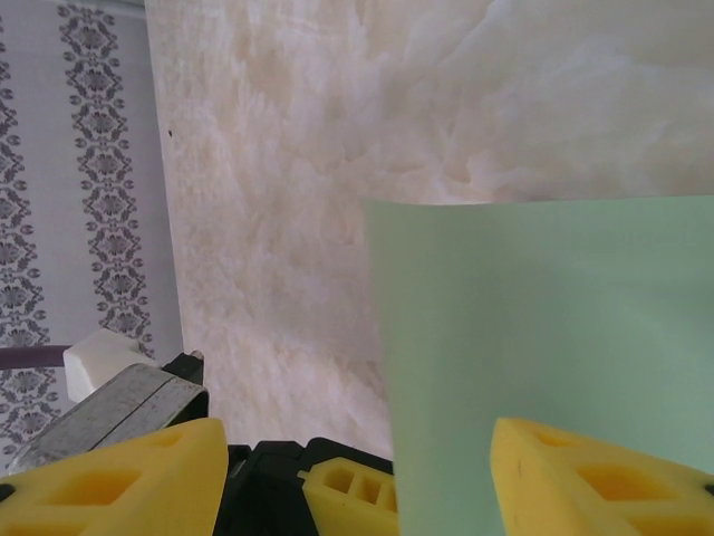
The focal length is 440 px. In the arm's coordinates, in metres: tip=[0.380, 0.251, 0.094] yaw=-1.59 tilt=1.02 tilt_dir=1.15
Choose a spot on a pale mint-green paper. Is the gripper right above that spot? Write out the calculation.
Pale mint-green paper: pixel (563, 313)
Where the gripper would land: (570, 368)
Gap right in the image ≈ -0.002 m
Gap up in the image ≈ 0.017 m
Image right, in the arm's axes = (cos(yaw), sin(yaw)) = (cos(-1.59), sin(-1.59)) = (-0.019, -1.000)
Image up, in the arm's axes = (-sin(yaw), cos(yaw)) = (1.000, -0.019)
Move = gap right · image right + gap up · image up = -0.002 · (-0.019, -1.000) + 0.017 · (1.000, -0.019) = (0.017, 0.002) m
New position = tip + move = (0.380, 0.251) + (0.017, 0.002) = (0.397, 0.253) m
Distance to move = √(0.017² + 0.002²) = 0.017 m
Lined up (within 0.02 m)? 0.017 < 0.02, so yes
